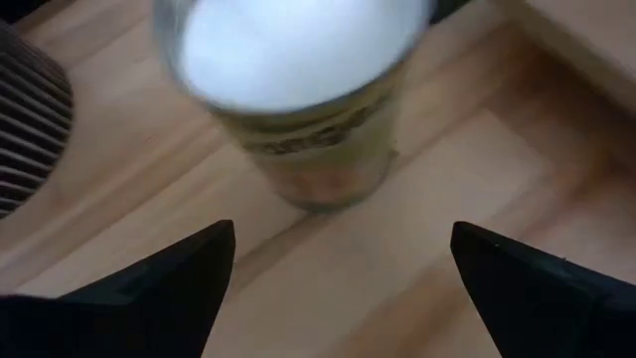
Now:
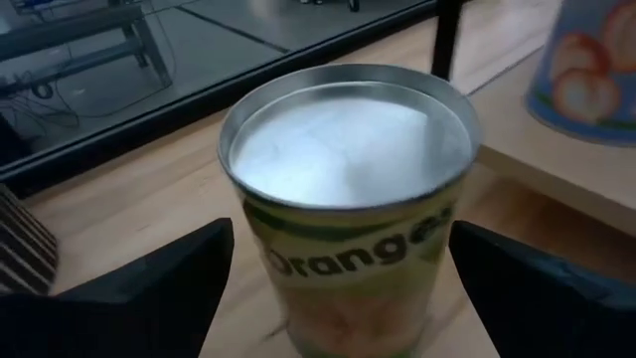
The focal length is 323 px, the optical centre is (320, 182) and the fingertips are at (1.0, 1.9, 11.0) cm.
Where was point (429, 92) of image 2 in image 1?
out of view
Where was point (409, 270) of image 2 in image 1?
[354, 144]
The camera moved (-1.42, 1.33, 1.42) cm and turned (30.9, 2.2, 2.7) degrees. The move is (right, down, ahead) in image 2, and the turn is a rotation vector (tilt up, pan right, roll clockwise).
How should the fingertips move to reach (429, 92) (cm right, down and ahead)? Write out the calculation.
Same point in image 1: out of view, so can't triangulate
Depth ≈ 9.8 cm
Right of the camera = (x - centre x) · depth / focal length = (429 - 320) · 9.8 / 323 = 3.3 cm
Down from the camera = (y - centre y) · depth / focal length = (92 - 182) · 9.8 / 323 = -2.7 cm
From the fingertips = (right, down, depth) - fingertips = (3.3, -2.7, 9.8) - (1.0, 1.9, 11.0) = (2.3, -4.6, -1.2) cm
If I closed now, would that point be between the fingertips? no
